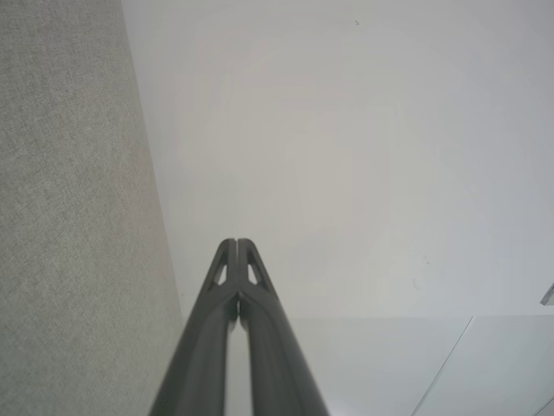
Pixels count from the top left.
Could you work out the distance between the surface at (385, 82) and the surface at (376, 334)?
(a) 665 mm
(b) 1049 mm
a

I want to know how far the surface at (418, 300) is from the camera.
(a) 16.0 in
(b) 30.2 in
b

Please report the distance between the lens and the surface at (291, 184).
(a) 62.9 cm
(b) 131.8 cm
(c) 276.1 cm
a

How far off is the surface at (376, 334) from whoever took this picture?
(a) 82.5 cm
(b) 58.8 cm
a

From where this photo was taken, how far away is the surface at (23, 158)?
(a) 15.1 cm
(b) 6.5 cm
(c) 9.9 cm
a

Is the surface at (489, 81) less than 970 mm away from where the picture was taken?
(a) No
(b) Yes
b

